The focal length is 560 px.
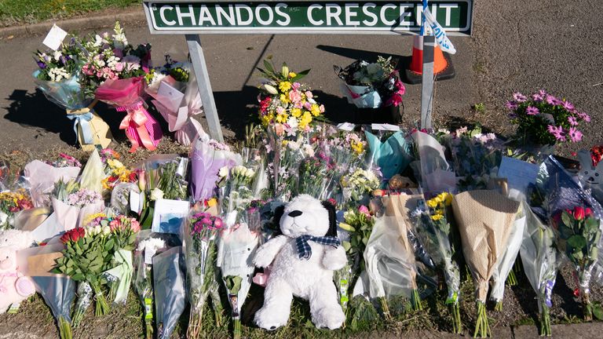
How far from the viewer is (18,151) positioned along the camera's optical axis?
5.38 metres

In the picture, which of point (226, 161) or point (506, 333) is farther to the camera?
point (226, 161)

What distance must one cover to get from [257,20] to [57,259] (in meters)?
2.16

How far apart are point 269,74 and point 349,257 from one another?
1.88 meters

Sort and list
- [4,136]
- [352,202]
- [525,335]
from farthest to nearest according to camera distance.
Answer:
[4,136] > [352,202] > [525,335]

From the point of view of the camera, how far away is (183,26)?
4.25m

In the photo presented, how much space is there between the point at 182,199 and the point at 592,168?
2865mm

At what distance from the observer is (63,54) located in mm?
4848

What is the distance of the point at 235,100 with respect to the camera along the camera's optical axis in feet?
18.8

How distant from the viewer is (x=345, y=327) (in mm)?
3344

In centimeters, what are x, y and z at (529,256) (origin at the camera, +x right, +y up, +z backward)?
(139, -53, -339)

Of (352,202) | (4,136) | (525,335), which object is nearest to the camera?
(525,335)

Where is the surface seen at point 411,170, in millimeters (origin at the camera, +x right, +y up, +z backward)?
(836, -9, -4238)

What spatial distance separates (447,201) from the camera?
3510 mm

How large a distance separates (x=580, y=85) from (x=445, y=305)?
3.03m

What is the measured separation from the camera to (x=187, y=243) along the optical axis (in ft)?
11.5

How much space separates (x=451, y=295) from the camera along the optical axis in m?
3.30

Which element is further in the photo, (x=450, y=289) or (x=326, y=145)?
(x=326, y=145)

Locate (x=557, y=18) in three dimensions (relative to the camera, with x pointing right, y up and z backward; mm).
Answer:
(2923, 1724, -6336)

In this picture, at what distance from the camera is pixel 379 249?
3.46 meters

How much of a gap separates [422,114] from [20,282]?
314cm

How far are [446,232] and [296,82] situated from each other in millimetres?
2164

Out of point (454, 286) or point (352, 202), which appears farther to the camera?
point (352, 202)
